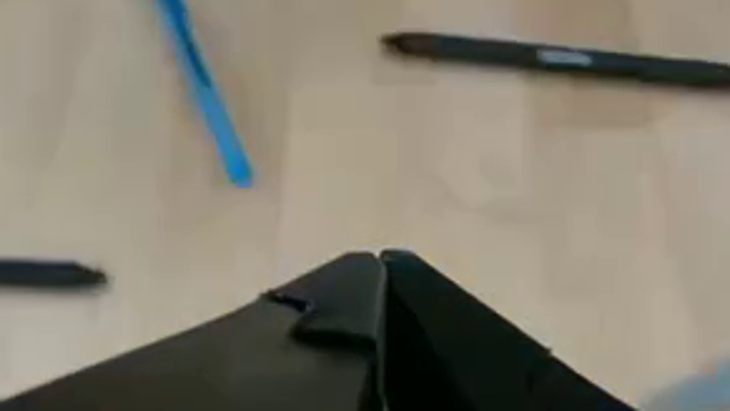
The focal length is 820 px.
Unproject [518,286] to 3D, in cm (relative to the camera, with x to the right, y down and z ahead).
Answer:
(5.2, 2.8, 29.3)

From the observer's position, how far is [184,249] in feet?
0.97

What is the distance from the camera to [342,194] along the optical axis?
1.017ft

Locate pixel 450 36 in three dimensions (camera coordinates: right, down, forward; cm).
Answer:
(3.4, -7.0, 33.8)

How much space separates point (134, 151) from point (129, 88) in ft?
0.11

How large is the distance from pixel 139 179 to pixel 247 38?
80mm

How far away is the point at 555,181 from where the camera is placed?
0.31 metres

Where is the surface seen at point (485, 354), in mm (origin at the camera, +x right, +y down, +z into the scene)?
(11, 14, 77)

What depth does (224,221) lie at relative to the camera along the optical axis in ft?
0.99

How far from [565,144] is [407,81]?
0.219ft

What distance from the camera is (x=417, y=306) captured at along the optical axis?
0.285 ft

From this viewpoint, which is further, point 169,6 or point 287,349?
point 169,6

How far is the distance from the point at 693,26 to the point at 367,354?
0.31m

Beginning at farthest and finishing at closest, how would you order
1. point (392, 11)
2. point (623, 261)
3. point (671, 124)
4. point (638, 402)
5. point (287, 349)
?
point (392, 11) > point (671, 124) > point (623, 261) > point (638, 402) > point (287, 349)

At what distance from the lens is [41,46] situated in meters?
0.34

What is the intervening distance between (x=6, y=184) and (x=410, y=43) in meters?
0.17

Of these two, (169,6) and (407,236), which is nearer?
(407,236)

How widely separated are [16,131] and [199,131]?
76 millimetres

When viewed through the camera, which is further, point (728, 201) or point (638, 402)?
point (728, 201)

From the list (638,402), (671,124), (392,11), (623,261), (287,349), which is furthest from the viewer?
(392,11)

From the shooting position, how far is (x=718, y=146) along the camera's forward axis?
320 millimetres

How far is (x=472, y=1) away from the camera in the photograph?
0.35 meters

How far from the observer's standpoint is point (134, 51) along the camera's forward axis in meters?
0.34
